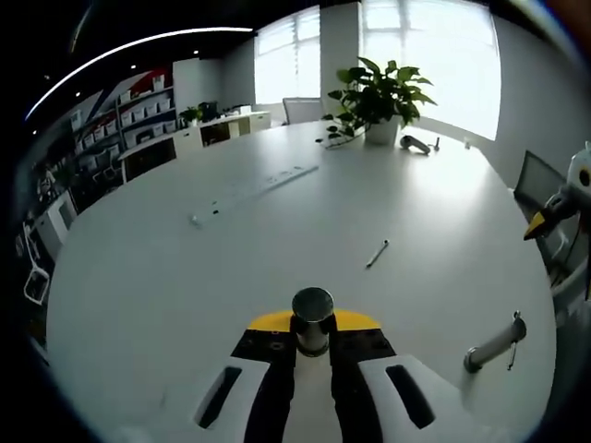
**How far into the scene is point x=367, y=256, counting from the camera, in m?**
0.219

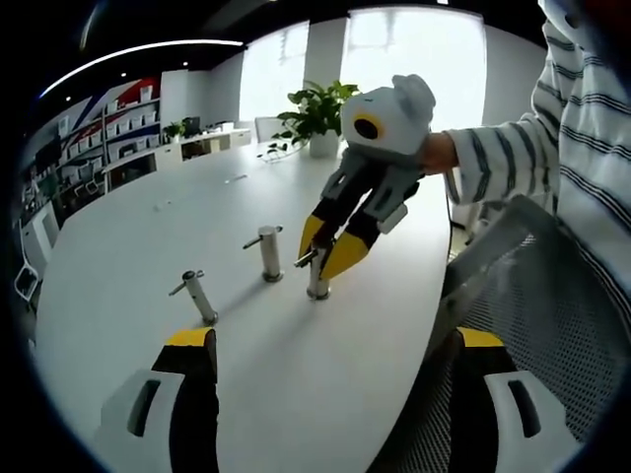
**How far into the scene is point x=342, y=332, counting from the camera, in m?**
0.189

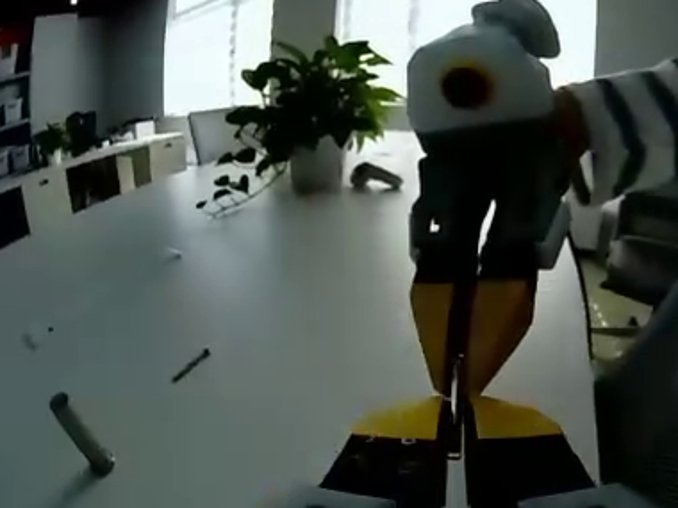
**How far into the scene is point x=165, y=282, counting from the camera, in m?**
0.489

